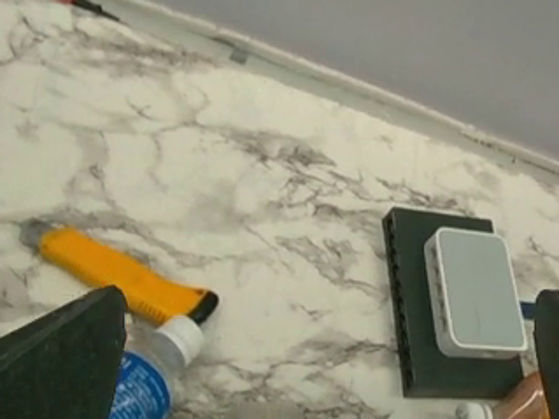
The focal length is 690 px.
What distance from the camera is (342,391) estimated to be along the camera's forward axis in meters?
0.51

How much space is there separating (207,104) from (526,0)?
0.959ft

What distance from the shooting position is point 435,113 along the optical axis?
2.285ft

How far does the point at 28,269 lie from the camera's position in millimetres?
494

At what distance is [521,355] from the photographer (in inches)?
22.08

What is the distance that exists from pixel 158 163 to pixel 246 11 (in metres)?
0.18

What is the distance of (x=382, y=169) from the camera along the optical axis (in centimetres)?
63.5

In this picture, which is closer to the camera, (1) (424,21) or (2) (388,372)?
(2) (388,372)

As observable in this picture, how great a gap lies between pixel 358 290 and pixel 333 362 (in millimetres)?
67

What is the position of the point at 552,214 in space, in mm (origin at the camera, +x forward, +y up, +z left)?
(672, -5, -278)

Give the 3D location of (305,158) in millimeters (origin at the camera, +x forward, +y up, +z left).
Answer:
(614, 45, -24)

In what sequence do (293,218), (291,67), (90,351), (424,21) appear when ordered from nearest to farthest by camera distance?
(90,351) < (293,218) < (424,21) < (291,67)

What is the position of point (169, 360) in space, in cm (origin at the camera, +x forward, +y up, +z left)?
(44.4, -9.5, 6.9)

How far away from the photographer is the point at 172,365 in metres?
0.45

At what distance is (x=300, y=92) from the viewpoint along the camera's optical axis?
25.68 inches

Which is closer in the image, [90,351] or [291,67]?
[90,351]

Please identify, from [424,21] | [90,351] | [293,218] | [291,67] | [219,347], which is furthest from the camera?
[291,67]

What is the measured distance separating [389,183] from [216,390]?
253 mm

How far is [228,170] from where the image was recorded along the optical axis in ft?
1.91

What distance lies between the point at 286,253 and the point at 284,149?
102mm

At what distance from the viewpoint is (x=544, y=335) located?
0.445ft

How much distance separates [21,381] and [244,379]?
15.72 inches

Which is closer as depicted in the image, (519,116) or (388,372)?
(388,372)
